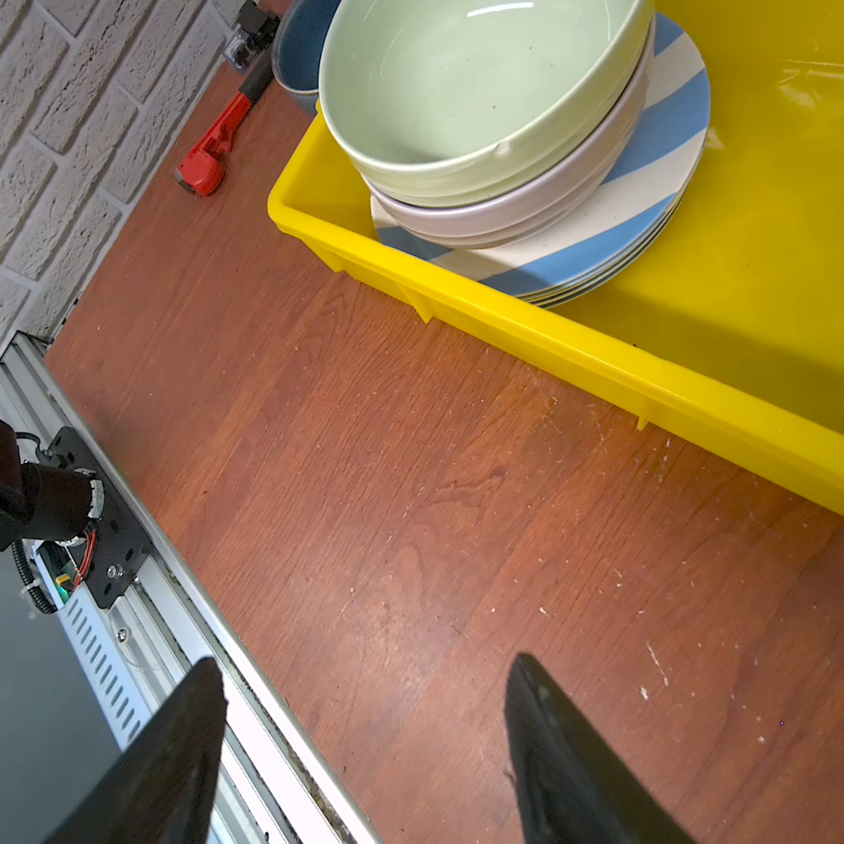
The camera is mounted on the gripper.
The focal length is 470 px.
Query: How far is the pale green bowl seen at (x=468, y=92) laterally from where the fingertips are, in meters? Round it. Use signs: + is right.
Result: +0.06
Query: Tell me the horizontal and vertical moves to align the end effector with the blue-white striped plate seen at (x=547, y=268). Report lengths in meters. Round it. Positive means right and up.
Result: +0.11, +0.03
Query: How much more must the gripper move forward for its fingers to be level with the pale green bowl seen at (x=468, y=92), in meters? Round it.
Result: 0.25
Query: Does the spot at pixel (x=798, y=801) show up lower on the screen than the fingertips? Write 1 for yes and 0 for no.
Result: 1
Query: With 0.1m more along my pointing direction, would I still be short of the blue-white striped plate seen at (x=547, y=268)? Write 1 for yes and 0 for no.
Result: 1
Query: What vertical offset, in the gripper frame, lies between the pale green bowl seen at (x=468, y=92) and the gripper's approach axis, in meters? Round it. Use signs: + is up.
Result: +0.12
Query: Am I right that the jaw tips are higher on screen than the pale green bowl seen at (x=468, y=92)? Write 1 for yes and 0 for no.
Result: 0
